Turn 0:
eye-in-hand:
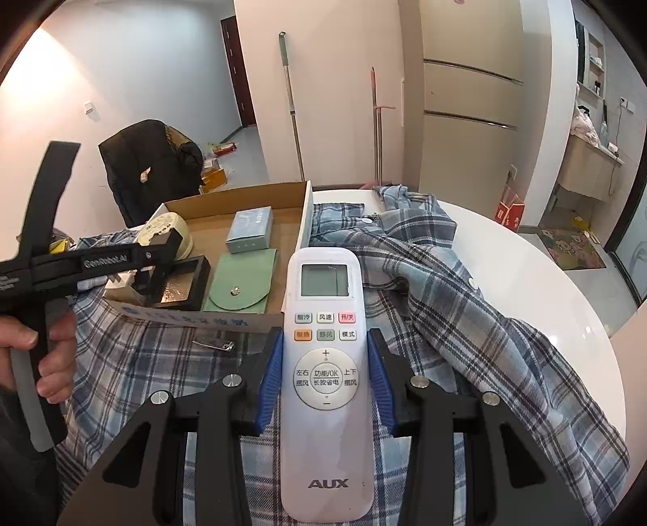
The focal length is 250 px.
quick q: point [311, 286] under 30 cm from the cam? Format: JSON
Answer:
{"result": true}
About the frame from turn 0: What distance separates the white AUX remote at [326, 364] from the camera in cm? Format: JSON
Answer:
{"result_cm": 10.5}
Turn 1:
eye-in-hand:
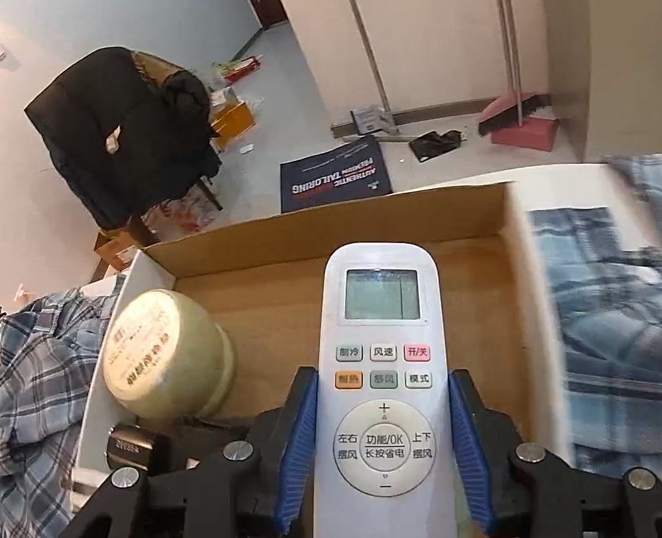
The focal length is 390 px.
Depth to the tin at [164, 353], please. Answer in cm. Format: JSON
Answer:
{"result_cm": 17.6}
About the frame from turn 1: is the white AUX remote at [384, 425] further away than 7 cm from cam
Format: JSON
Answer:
{"result": true}
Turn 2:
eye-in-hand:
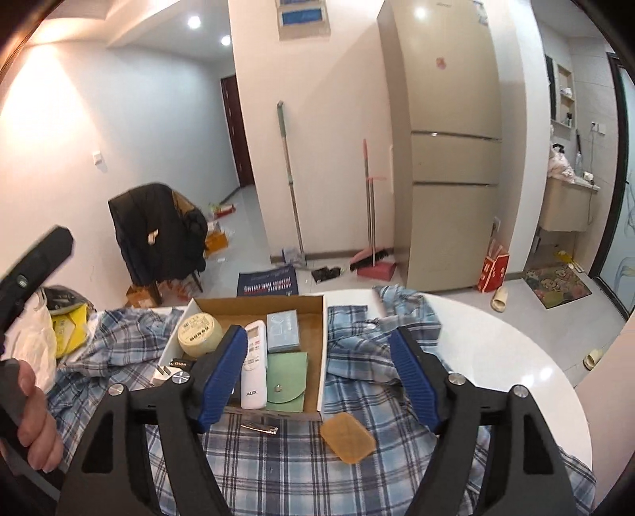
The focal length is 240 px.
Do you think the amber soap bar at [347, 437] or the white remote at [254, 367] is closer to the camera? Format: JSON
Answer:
{"result": "amber soap bar"}
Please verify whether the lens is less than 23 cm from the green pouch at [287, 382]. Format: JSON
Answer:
{"result": false}
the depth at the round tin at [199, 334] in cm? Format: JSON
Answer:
{"result_cm": 31.9}
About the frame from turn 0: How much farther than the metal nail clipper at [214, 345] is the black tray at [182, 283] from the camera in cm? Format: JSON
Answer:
{"result_cm": 4.3}
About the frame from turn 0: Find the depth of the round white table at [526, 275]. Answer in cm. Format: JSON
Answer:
{"result_cm": 22.5}
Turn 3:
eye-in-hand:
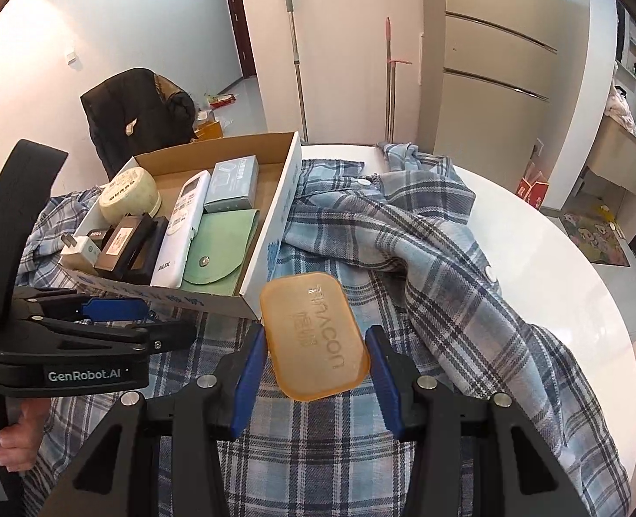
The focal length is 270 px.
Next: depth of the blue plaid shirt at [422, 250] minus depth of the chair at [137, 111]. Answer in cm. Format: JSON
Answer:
{"result_cm": -84.7}
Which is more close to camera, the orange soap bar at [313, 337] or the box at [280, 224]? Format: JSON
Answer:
{"result": "orange soap bar"}
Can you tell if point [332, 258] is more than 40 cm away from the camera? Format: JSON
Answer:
{"result": false}
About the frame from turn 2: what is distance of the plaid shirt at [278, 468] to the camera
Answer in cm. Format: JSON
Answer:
{"result_cm": 19.8}
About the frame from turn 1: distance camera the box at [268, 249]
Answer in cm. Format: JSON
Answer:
{"result_cm": 22.9}
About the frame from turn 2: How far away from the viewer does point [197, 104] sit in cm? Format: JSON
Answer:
{"result_cm": 264.2}
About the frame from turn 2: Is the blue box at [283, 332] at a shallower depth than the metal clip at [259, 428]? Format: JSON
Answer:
{"result": false}
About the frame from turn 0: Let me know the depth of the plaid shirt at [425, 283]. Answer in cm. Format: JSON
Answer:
{"result_cm": 17.7}
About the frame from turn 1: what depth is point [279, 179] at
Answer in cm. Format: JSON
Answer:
{"result_cm": 165.4}
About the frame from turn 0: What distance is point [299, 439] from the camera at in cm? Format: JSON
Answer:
{"result_cm": 8.7}
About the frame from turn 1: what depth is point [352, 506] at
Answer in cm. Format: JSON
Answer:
{"result_cm": 9.3}
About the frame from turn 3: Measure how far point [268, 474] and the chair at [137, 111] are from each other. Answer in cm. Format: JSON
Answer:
{"result_cm": 154.8}
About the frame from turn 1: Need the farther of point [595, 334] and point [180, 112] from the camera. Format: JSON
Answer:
{"result": "point [180, 112]"}
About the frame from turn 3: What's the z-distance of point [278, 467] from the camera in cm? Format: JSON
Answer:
{"result_cm": 11.9}
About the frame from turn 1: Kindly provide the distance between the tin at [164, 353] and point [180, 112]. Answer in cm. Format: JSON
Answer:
{"result_cm": 122.7}
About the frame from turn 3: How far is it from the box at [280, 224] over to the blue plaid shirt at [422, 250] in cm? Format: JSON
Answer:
{"result_cm": 11.1}
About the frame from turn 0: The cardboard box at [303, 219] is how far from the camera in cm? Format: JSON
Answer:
{"result_cm": 24.3}
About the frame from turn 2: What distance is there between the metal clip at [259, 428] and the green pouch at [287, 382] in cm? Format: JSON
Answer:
{"result_cm": 7.2}
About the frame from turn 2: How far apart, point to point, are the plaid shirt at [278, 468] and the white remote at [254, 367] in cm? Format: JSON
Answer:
{"result_cm": 13.9}
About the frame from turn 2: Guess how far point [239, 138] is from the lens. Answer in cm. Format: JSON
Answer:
{"result_cm": 374.4}
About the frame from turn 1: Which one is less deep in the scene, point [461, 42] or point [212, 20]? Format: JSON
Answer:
{"result": "point [461, 42]"}
